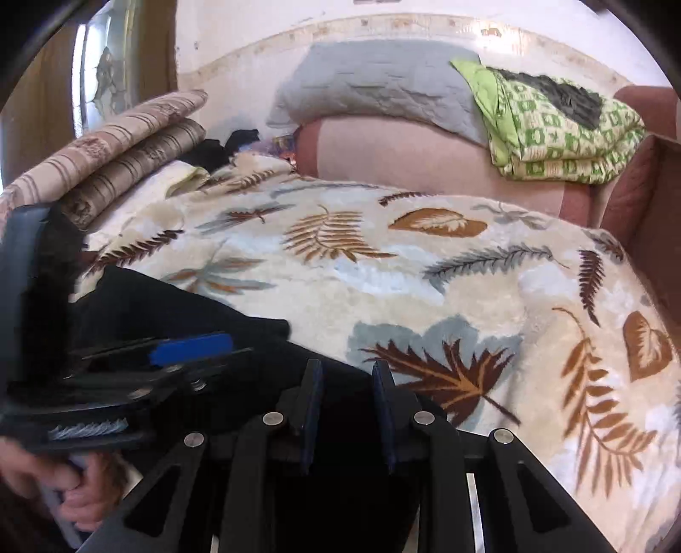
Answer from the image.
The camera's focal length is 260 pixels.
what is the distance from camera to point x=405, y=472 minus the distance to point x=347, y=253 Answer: Depth difference is -23.4 centimetres.
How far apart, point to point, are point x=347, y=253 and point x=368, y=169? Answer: Roughly 40.0 centimetres in a straight line.
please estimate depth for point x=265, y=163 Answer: It's roughly 64.2 centimetres from the lens.
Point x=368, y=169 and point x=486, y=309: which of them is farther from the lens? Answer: It would be point x=368, y=169.
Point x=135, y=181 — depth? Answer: 46.3 centimetres, roughly.
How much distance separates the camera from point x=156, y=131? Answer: The camera is 48.4 centimetres from point x=156, y=131.
